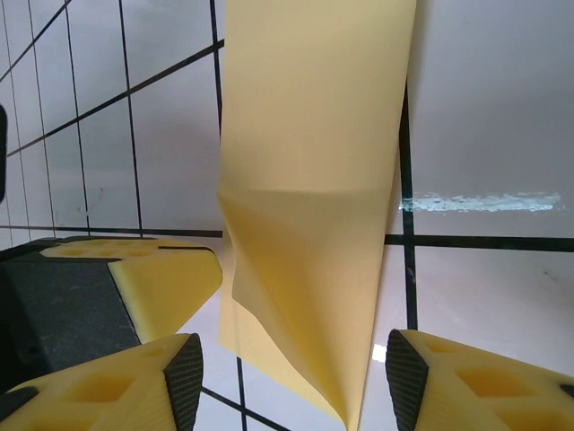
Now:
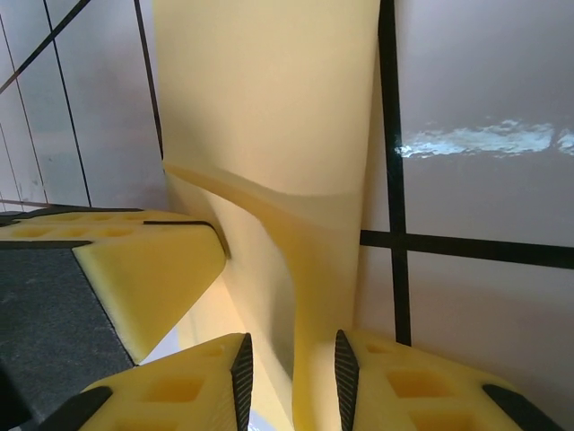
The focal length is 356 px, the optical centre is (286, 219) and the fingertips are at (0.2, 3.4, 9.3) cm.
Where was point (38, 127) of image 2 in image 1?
[93, 163]
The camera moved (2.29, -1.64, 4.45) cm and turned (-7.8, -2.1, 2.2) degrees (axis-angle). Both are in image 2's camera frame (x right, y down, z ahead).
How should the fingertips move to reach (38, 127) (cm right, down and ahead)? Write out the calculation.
In image 1: (93, 163)
Lens distortion: small
Without the rotation = (93, 163) rotated by (7.8, 2.1, -2.2) degrees = (101, 121)
Disparity in x = 101 - 38 = 63 px
Pixels from centre = 101 - 286 = -185 px
Depth = (focal length * move right - pixels from centre * move ahead) / disparity = (356 * 2.29 - (-185) * 4.45) / 63 = (815.24 - (-823.25)) / 63 = 1638.49 / 63 = 26.0 cm
Right of the camera ≈ -18.4 cm
Down from the camera ≈ -6.8 cm
From the fingertips = (right, down, depth) - fingertips = (-18.4, -6.8, 26.0) - (0.2, 3.4, 9.3) = (-18.6, -10.2, 16.7) cm
Would the fingertips close on that exact spot? no
